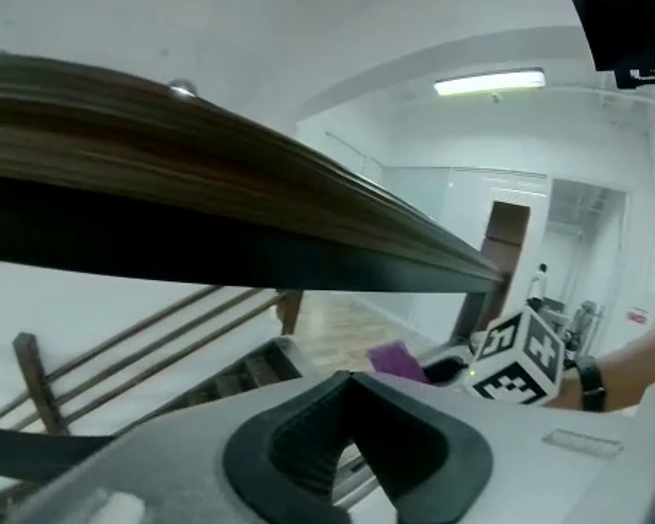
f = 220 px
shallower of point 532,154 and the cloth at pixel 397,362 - the cloth at pixel 397,362
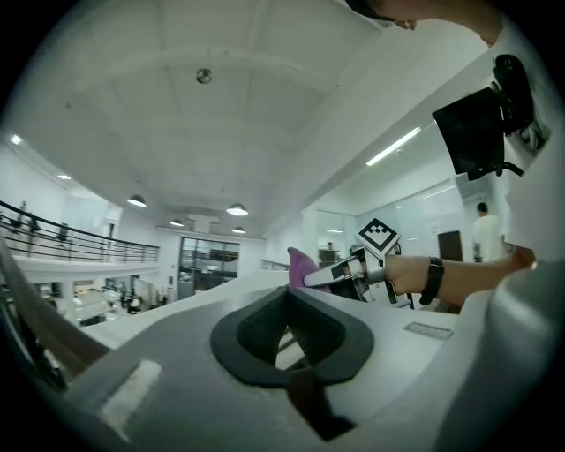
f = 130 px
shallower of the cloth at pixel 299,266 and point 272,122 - the cloth at pixel 299,266
